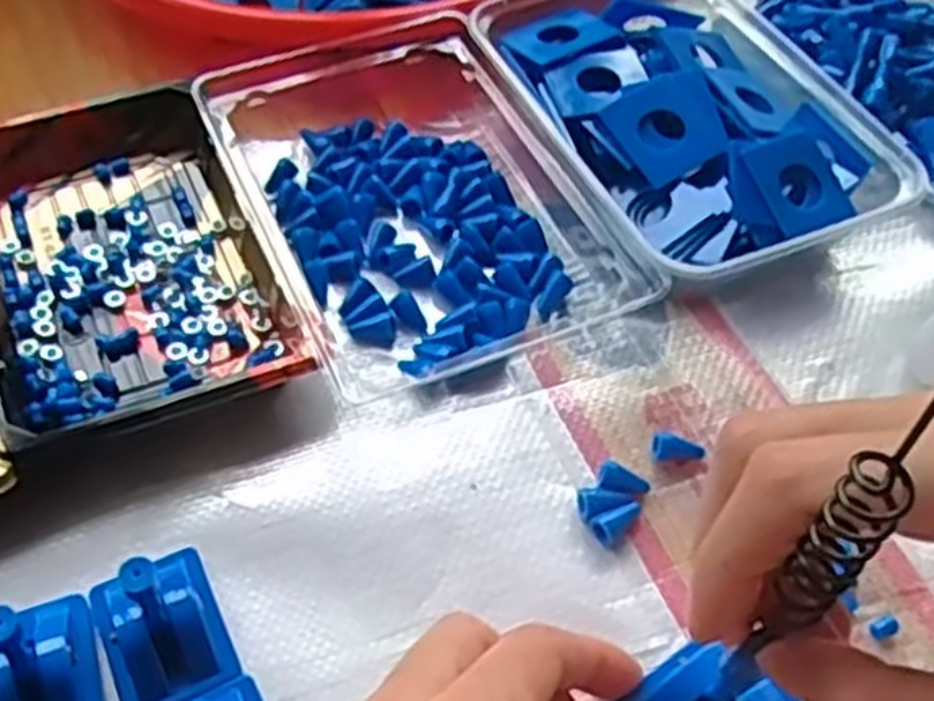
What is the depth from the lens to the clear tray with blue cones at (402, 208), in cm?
40.2
